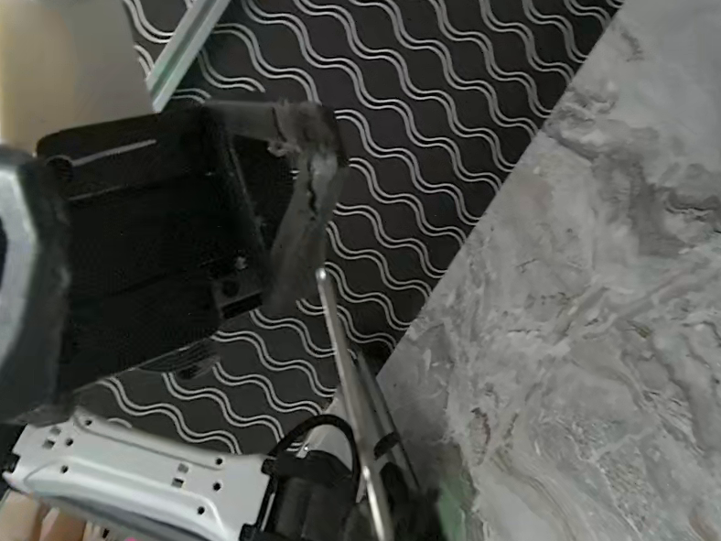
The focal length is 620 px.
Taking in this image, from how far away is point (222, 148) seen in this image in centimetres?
18.7

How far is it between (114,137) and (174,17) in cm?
52.2

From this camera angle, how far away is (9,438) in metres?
0.497

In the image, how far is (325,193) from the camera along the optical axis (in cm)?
14.6

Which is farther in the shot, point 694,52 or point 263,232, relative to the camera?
point 694,52

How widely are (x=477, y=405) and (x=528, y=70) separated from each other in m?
0.411

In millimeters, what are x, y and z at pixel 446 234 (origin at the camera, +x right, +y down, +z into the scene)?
(114, -48, 809)

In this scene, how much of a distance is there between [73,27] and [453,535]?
0.476 m

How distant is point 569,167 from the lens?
62.7 cm

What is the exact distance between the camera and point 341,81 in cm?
71.1

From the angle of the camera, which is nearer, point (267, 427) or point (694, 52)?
point (694, 52)

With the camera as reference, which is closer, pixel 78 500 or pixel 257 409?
pixel 78 500

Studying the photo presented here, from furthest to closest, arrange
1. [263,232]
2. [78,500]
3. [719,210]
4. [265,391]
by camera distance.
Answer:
[265,391]
[78,500]
[719,210]
[263,232]

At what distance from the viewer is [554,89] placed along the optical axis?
2.543 feet

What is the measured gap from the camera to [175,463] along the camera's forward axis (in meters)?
0.507

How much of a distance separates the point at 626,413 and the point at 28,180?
1.397 ft

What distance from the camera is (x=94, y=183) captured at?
0.589ft

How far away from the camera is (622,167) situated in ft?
1.831

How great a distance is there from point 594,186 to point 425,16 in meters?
0.287

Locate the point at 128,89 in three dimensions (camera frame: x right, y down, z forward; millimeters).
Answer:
(-77, -57, 203)

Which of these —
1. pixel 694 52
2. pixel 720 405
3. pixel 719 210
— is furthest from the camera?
pixel 694 52

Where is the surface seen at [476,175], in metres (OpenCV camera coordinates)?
(0.152, -0.120, 0.790)

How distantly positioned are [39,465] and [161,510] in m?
0.096
